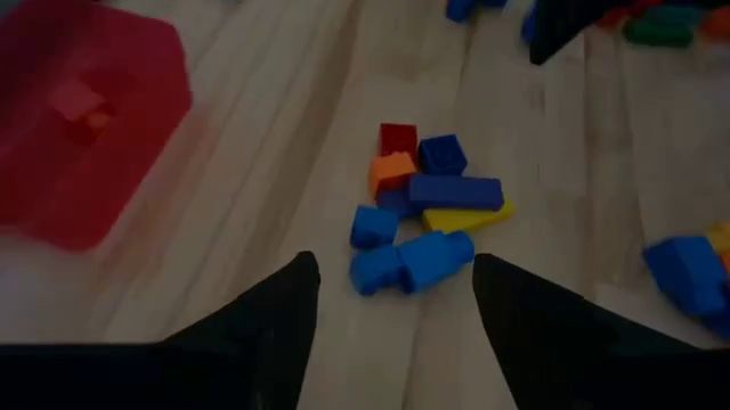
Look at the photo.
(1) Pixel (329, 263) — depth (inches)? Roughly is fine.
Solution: 11
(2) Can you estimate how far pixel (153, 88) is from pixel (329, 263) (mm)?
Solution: 186
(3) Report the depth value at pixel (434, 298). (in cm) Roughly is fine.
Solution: 28
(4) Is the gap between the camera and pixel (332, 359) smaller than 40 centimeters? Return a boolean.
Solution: true
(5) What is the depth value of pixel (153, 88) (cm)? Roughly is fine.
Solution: 27
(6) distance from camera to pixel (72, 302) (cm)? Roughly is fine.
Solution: 25
